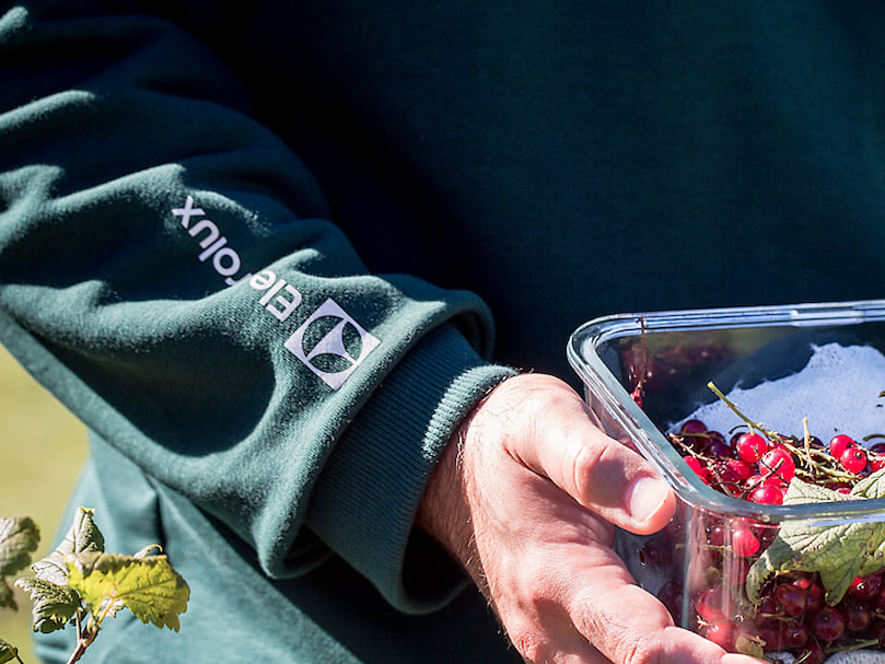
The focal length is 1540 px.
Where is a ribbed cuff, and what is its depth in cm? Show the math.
Pixel: (402, 472)
Opposite edges: (371, 579), (441, 326)
Size in the image = sqrt((441 - 371)^2 + (579 - 326)^2) = 263 px
Real size ≈ 8.6 cm
Depth = focal length * real size / size in the image = 1540 * 8.6 / 263 = 50.4 cm
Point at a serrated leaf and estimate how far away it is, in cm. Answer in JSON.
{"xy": [860, 535], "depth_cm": 43.7}
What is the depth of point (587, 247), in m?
0.57
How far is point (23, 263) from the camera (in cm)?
52.3
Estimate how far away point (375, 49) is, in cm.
56.7
